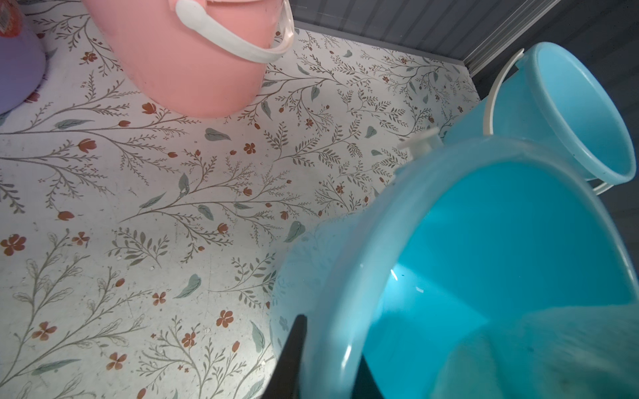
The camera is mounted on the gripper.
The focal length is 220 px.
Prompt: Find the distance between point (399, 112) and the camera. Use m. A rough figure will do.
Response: 0.45

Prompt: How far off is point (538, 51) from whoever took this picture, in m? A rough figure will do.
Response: 0.31

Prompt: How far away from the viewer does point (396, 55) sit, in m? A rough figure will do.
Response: 0.50

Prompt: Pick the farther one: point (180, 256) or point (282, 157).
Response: point (282, 157)

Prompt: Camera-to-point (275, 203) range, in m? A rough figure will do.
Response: 0.30

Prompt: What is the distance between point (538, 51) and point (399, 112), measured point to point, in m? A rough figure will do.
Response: 0.20

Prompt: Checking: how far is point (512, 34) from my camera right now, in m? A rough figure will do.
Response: 0.56

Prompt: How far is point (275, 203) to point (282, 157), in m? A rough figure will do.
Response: 0.07

